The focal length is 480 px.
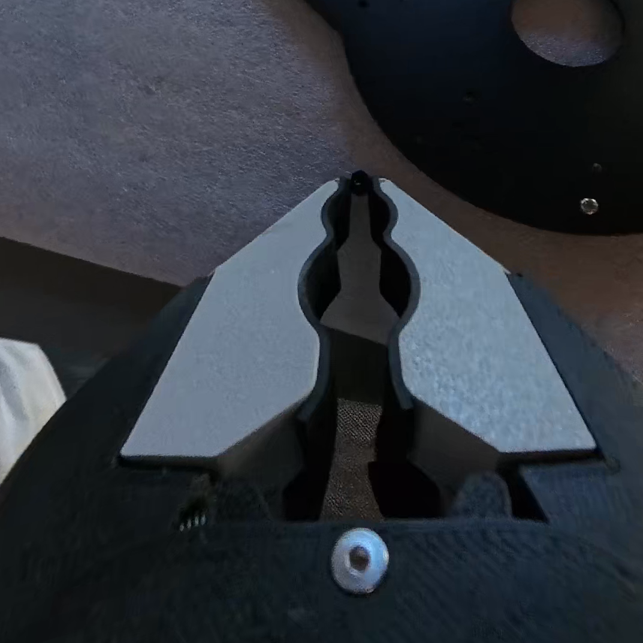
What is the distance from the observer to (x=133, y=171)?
15.6cm

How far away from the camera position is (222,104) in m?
0.156

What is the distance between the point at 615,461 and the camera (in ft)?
0.213

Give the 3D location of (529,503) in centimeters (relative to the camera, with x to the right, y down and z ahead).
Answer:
(2.6, 2.1, 6.3)

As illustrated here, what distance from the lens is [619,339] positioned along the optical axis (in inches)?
5.56

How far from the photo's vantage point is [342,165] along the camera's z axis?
5.96 inches

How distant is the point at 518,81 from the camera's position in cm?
14.3

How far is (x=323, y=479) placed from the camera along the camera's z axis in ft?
0.497

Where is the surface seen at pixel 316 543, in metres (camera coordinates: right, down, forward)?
(0.000, 0.022, 0.058)

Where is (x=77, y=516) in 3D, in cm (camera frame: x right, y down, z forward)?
(-2.8, 2.1, 6.7)

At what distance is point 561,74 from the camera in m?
0.143

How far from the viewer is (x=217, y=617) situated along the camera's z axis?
5.4 cm
